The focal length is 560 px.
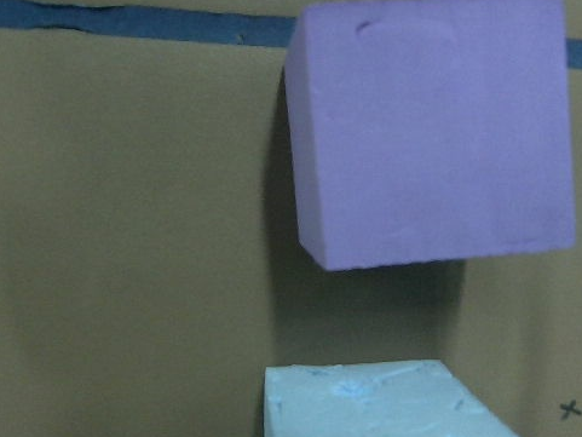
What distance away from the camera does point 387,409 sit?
15.2 centimetres

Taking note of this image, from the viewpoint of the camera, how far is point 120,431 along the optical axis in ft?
0.61

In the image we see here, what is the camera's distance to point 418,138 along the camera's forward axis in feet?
0.41

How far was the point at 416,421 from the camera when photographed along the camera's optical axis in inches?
5.66

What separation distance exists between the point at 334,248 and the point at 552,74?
0.210 feet

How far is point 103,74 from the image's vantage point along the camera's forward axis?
0.577ft

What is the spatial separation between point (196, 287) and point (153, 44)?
0.260ft

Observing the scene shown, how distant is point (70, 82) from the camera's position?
175 mm

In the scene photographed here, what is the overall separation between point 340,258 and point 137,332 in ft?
0.29

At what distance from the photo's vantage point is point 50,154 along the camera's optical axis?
0.18 metres

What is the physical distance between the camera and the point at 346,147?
12.6cm

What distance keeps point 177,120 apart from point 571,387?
16.5 cm

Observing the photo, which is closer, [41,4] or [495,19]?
[495,19]

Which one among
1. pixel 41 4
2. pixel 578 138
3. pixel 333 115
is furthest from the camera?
pixel 578 138

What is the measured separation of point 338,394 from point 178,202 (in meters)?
0.08

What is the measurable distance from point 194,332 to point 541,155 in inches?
4.62

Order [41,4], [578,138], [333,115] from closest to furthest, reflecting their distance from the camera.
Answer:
[333,115] → [41,4] → [578,138]

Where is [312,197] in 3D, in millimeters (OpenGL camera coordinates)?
(5, 5, -137)

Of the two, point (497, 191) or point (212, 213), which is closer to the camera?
point (497, 191)

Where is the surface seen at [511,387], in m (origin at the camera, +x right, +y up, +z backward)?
(0.077, -0.059, -0.197)

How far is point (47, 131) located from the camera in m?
0.17

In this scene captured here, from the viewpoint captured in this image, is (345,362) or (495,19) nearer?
(495,19)

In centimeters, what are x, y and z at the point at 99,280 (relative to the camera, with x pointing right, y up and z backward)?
(-6.2, -2.0, -18.0)
